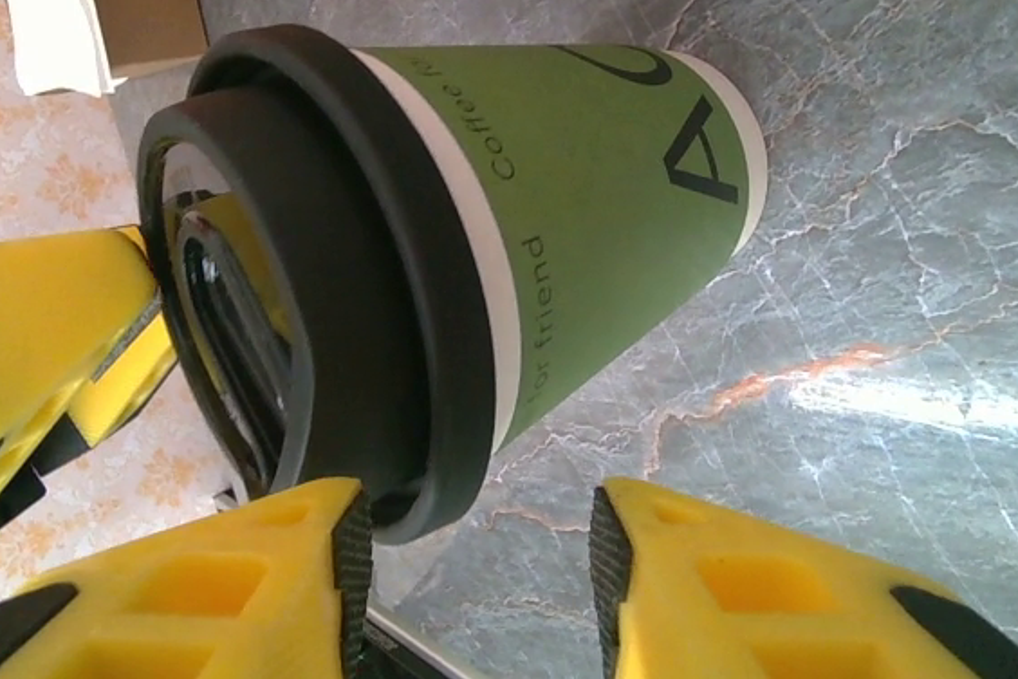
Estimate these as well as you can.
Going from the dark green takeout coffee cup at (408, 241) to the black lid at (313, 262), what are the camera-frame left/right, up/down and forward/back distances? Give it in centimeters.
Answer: left by 1.2 centimetres, down by 0.3 centimetres, back by 0.1 centimetres
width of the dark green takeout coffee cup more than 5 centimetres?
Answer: yes
